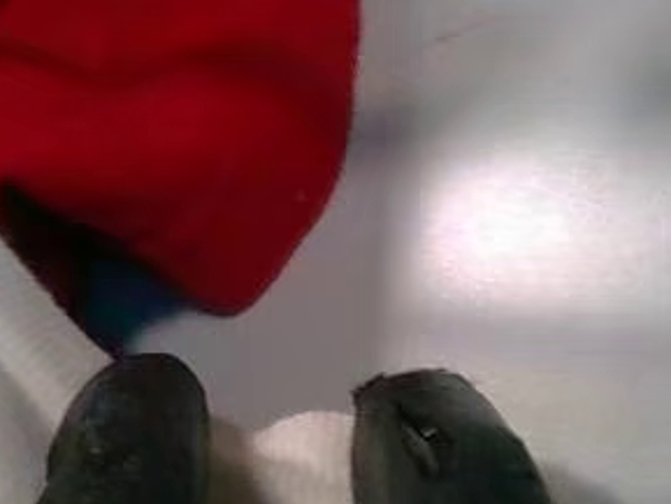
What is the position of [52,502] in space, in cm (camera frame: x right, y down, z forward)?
(-2.2, 2.0, 6.9)

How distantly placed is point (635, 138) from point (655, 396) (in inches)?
1.41

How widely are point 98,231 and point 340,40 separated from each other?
0.183ft

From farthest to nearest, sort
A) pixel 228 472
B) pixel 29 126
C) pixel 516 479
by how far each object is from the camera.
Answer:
pixel 29 126 → pixel 228 472 → pixel 516 479

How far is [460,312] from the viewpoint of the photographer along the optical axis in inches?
5.34

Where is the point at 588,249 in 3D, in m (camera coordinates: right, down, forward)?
(0.033, 0.000, 0.128)

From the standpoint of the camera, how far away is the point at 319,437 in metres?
0.111

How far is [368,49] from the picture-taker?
168 mm

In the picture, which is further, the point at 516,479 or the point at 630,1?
the point at 630,1

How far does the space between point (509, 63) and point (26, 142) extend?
0.239 ft

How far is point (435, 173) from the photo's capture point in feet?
0.488

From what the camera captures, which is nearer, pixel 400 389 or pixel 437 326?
pixel 400 389

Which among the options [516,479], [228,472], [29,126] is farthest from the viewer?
[29,126]

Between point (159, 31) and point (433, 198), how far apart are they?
5.0 centimetres

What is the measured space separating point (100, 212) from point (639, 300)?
0.238ft

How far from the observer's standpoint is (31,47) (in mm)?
148

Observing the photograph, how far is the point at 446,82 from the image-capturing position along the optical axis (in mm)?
154

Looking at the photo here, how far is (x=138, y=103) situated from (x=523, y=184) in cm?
5.6

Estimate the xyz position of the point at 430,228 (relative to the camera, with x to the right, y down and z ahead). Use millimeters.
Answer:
(14, -3, 145)

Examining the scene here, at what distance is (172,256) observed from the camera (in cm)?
14.5

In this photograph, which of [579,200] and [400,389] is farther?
[579,200]

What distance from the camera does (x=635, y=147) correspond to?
0.428 ft

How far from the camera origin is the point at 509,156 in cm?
14.2
